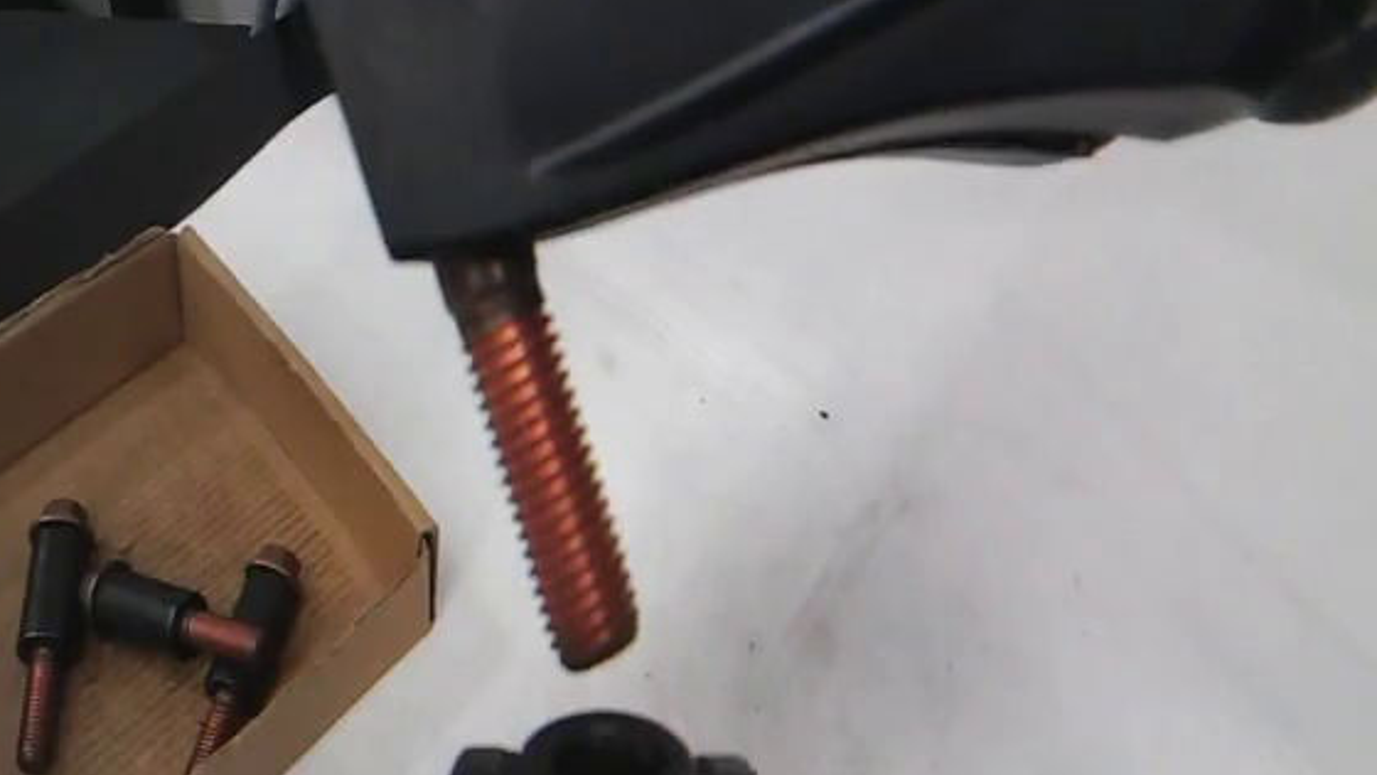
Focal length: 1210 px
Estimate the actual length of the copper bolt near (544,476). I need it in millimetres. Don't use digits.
Thirty-seven millimetres
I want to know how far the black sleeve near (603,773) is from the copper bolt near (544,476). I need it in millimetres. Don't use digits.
Twenty-six millimetres
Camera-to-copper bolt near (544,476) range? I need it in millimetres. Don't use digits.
One hundred four millimetres
